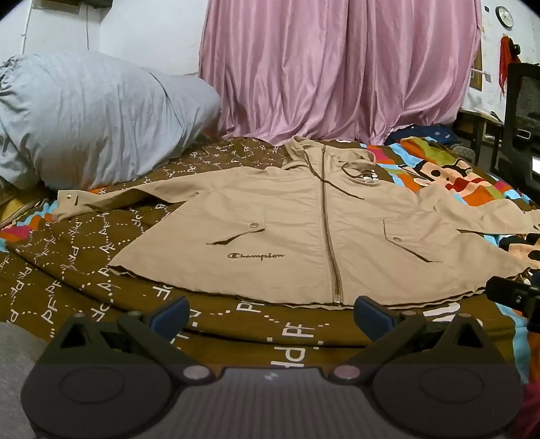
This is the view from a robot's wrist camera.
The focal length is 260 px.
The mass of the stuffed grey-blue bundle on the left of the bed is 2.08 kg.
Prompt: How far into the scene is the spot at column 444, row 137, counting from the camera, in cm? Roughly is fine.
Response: 116 centimetres

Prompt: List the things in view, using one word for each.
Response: jacket, bedspread, curtain, pillow, gripper, chair, clock, wall

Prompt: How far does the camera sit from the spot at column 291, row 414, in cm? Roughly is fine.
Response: 4 centimetres

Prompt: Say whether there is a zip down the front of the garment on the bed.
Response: Yes, there is.

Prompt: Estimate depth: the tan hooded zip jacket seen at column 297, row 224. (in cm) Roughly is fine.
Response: 45 centimetres

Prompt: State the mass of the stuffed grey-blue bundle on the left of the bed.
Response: 2.08 kg

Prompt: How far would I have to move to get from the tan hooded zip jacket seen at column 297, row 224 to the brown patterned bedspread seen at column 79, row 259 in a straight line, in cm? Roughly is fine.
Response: 38 centimetres

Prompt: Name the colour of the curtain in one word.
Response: Pink

